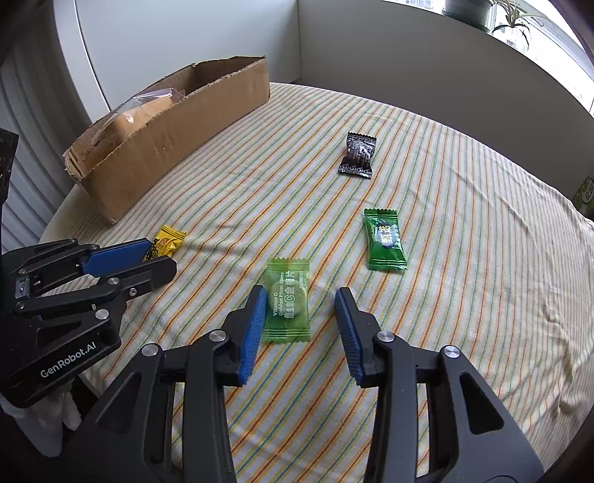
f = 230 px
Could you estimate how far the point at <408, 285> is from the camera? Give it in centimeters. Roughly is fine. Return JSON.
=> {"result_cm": 12}
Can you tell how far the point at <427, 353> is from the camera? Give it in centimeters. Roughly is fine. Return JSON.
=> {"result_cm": 7}
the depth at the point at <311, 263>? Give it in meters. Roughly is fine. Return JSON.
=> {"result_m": 0.14}
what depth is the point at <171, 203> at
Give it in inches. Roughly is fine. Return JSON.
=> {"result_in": 7}
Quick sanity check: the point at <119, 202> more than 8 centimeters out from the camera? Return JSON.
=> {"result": true}
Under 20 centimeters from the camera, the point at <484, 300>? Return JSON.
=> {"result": true}
